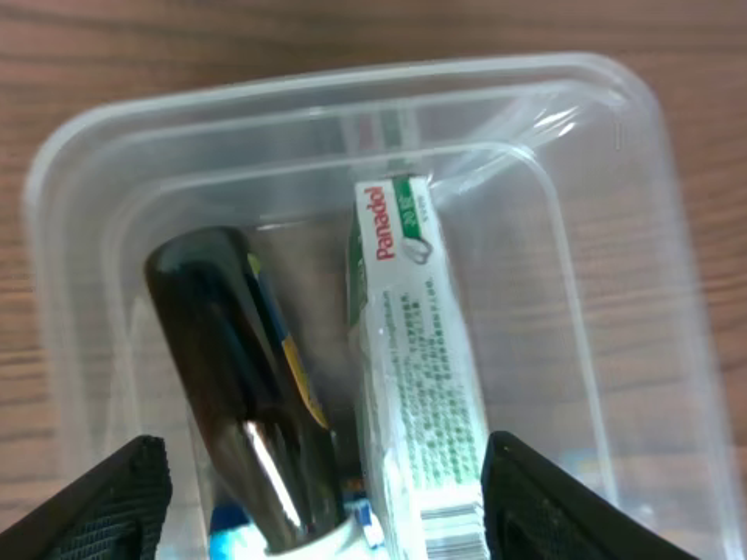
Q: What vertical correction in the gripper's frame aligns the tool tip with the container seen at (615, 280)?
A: Go 23 millimeters down.
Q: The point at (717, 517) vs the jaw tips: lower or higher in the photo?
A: In the photo, the point at (717, 517) appears lower than the jaw tips.
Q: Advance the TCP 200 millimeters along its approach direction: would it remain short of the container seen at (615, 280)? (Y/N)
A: N.
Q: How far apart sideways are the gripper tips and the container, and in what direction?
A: Roughly 130 millimeters right.
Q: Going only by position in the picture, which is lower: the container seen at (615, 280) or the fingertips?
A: In the picture, the fingertips appear lower than the container seen at (615, 280).
